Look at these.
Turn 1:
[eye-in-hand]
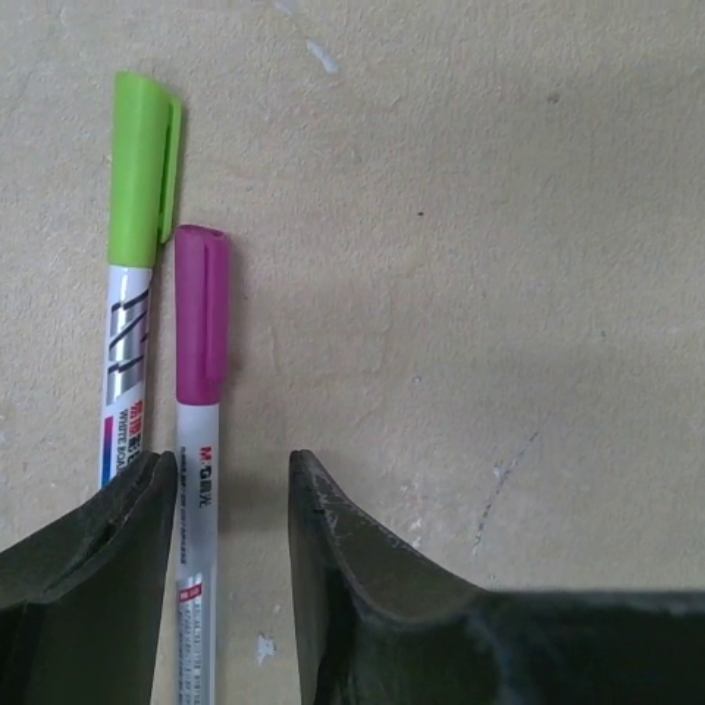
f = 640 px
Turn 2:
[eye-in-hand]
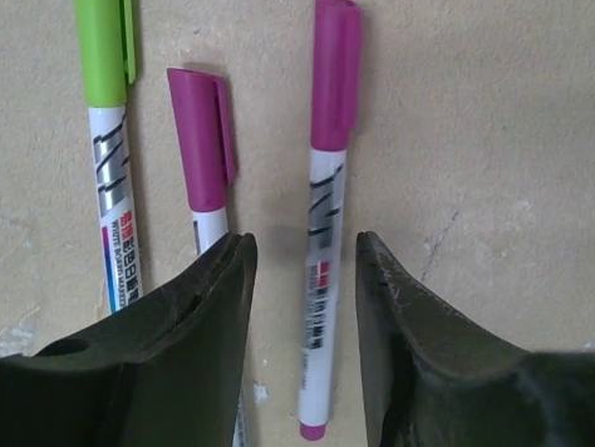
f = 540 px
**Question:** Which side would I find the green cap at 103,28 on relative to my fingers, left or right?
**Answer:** left

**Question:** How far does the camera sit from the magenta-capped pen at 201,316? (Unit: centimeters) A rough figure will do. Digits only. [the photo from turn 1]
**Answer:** 14

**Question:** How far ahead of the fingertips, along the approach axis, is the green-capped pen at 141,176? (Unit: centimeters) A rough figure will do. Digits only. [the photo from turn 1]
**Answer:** 4

